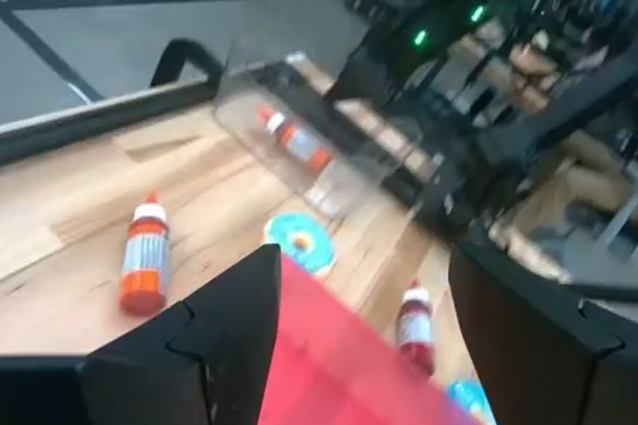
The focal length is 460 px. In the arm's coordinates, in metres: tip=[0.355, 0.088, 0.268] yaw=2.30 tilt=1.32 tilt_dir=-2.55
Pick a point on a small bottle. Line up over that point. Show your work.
Small bottle: pixel (145, 269)
Going straight down, the gripper lands: below the picture
Error right in the picture: about -0.046 m
Error up in the picture: about 0.172 m
Picture right, in the arm's axes = (cos(yaw), sin(yaw)) = (cos(2.30), sin(2.30)) = (-0.666, 0.746)
Picture up, in the arm's axes = (-sin(yaw), cos(yaw)) = (-0.746, -0.666)
Move = error right * picture right + error up * picture up = -0.046 * (-0.666, 0.746) + 0.172 * (-0.746, -0.666) = (-0.098, -0.149) m
Target = tip + move = (0.355, 0.088) + (-0.098, -0.149) = (0.257, -0.061) m
Distance to move = sqrt((-0.098)^2 + (-0.149)^2) = 0.178 m
Lined up to begin with (within 0.02 m)? 0.178 >= 0.02, so no
